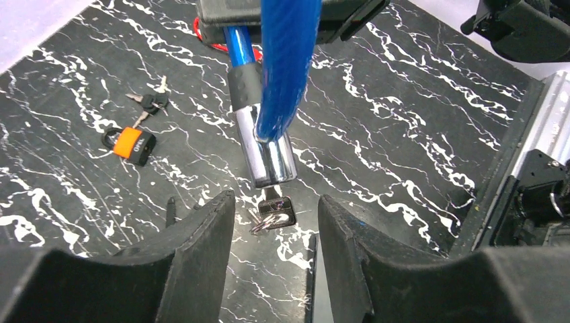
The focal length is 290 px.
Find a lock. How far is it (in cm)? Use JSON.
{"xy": [133, 146], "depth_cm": 40.0}
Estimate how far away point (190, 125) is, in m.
0.44
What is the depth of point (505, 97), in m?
0.53
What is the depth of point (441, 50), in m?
0.54
